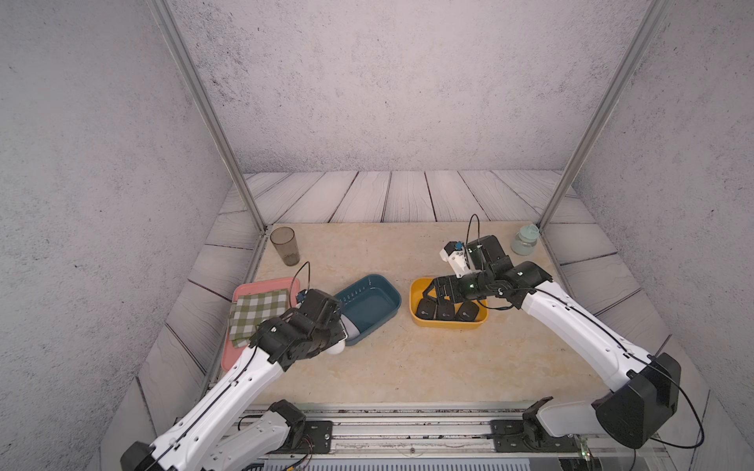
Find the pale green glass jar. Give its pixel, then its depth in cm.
(522, 244), 109.1 cm
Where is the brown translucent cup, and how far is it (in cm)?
(283, 238), 102.0 cm
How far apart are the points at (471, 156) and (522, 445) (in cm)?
86.6
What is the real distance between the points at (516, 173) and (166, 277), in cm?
113.9
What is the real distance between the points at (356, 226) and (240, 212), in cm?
44.8
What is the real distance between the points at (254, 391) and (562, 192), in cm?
117.1
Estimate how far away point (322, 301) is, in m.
0.569
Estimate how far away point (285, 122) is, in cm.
94.7
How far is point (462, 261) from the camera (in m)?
0.702
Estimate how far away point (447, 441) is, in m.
0.741
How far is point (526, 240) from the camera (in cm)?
108.6
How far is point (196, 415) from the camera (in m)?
0.421
